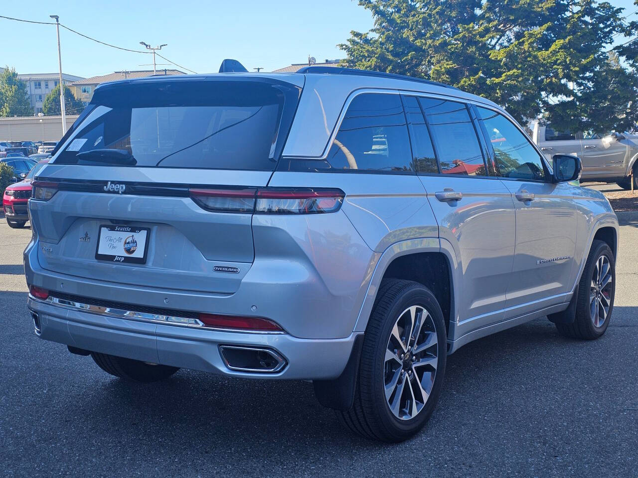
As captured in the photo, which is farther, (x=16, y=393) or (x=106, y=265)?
(x=16, y=393)

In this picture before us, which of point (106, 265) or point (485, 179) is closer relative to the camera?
point (106, 265)

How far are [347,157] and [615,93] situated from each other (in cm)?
1438

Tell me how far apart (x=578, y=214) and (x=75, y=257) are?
3.69 metres

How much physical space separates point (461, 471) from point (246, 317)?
1254mm

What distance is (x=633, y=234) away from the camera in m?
12.9

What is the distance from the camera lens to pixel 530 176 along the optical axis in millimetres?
4926

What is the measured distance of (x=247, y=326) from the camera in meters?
3.02

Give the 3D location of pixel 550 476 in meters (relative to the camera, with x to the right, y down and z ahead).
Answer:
(1.06, 1.09, 3.20)

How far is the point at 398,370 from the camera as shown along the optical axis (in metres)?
3.54

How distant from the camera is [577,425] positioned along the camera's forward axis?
3.82 m

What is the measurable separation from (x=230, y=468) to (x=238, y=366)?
55 centimetres

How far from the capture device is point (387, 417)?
11.2ft

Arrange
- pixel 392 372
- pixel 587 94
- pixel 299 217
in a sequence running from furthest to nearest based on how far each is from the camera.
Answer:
pixel 587 94, pixel 392 372, pixel 299 217

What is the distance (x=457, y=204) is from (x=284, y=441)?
63.7 inches

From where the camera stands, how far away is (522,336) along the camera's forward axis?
5945 mm

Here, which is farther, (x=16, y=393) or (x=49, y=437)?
(x=16, y=393)

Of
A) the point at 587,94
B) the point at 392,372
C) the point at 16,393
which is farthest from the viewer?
the point at 587,94

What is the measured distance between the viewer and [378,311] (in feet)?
11.1

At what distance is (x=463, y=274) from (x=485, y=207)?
18.5 inches

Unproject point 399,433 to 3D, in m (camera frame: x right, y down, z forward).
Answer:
(0.41, 0.99, 3.52)

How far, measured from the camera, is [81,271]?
3.43 metres

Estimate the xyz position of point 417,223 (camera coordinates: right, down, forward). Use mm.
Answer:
(509, -81, 3584)
